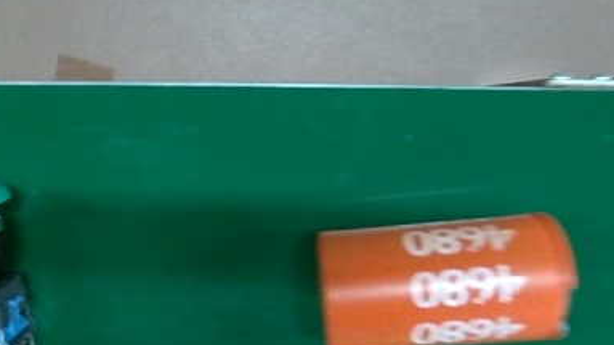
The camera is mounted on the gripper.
### If the fingers spread to 7 cm, is the orange cylinder too wide for them?
Nope

### Give the horizontal direction the orange cylinder has to move in to be centred in the image.
Left

